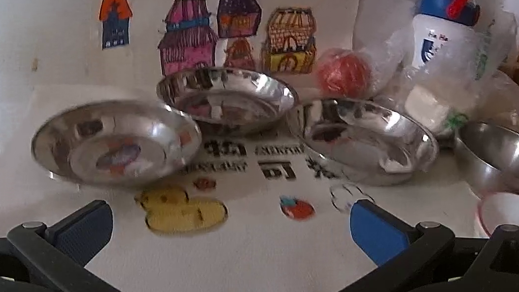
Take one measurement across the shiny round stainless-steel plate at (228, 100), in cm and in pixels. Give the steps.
Physical span ≈ 15.6 cm
Edge pixels: (160, 97), (295, 105)
Span in the image = √((295 - 160)² + (105 - 97)²) = 135 px
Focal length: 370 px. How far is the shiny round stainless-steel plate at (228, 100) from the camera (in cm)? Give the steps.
Depth = focal length × physical span / span in the image = 370 × 15.6 / 135 = 42.8 cm
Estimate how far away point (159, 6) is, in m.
0.475
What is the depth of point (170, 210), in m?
0.284
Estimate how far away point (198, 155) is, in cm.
36.2
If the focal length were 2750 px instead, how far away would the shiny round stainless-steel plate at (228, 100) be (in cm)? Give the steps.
Depth = focal length × physical span / span in the image = 2750 × 15.6 / 135 = 317.8 cm
